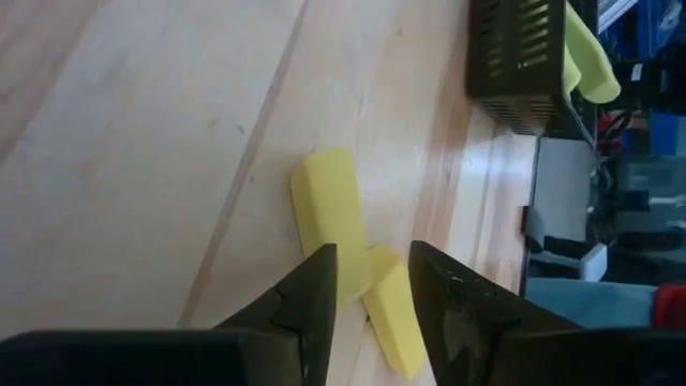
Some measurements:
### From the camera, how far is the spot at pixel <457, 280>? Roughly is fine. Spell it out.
eight centimetres

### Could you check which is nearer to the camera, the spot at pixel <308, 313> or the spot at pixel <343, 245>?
the spot at pixel <308, 313>

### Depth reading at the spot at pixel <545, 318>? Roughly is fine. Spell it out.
six centimetres

